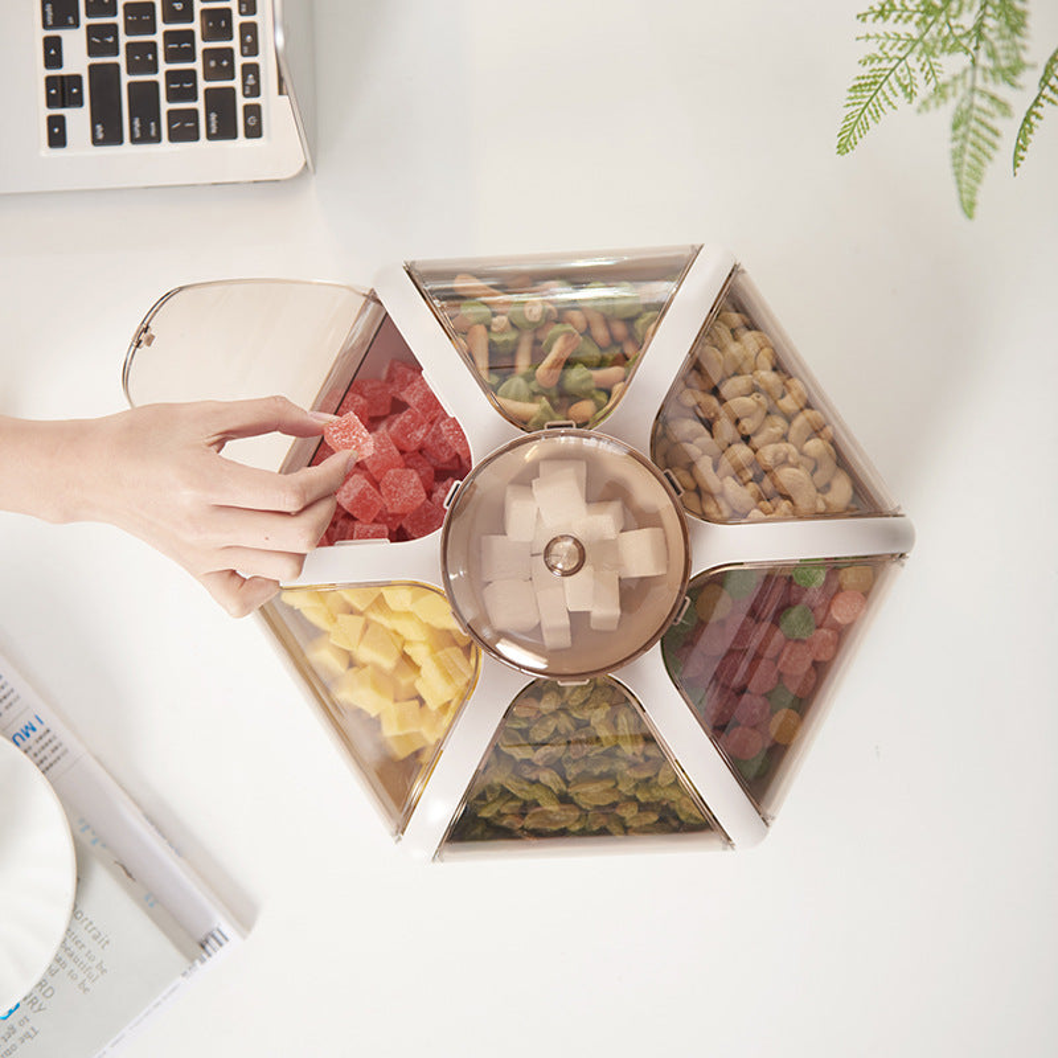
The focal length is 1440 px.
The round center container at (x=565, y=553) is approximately 112 millimetres in width.
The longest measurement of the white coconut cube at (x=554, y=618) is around 28 millimetres.
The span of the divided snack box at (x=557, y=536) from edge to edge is 298 millimetres.
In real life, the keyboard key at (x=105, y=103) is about 45 millimetres long.
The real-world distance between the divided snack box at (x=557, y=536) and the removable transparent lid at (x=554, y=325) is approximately 108 millimetres.
